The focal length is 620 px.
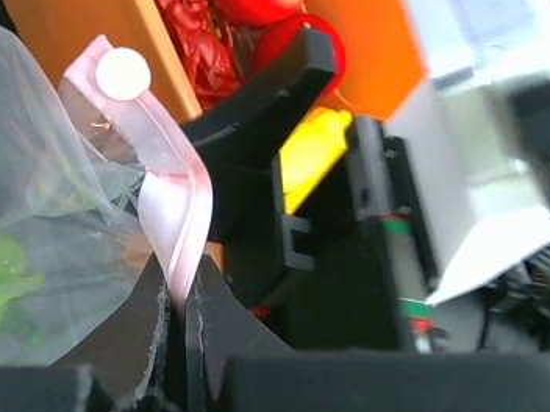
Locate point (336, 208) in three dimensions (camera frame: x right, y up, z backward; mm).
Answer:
(18, -1, -190)

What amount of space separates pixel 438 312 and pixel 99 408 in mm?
149

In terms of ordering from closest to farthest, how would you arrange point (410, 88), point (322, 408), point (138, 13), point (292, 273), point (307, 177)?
point (322, 408)
point (292, 273)
point (138, 13)
point (307, 177)
point (410, 88)

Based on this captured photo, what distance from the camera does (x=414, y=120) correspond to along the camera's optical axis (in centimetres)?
17.4

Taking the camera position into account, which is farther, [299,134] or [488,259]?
[299,134]

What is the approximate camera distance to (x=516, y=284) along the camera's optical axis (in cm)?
19.1

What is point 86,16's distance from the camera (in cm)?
31.4

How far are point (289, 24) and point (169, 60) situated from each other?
227mm

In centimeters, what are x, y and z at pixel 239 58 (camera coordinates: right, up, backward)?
(-3.0, 12.3, -50.9)

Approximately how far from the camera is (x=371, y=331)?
0.150m

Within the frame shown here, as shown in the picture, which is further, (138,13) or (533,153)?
(138,13)

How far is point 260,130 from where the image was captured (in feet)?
0.652

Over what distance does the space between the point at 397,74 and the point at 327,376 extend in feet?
1.678

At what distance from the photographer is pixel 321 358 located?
3.6 centimetres

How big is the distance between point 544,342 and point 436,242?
0.065 meters

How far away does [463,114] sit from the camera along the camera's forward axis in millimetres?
125

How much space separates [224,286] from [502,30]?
7.2cm

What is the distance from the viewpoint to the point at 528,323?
0.193 meters

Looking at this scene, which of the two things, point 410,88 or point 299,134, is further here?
point 410,88

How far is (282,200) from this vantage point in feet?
0.694

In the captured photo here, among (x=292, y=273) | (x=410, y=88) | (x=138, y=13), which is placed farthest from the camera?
(x=410, y=88)

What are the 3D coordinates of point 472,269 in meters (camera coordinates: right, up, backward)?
(0.047, -0.015, -0.154)

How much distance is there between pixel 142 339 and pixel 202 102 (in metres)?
0.341
